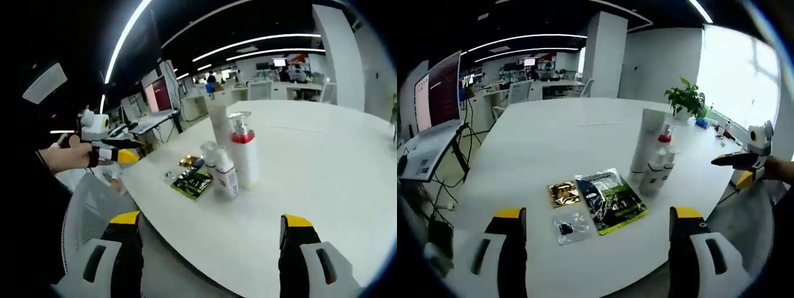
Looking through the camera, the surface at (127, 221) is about 3in away.
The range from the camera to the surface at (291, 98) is 81in.
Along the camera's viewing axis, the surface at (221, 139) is 10in out.
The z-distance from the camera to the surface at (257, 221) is 8in.
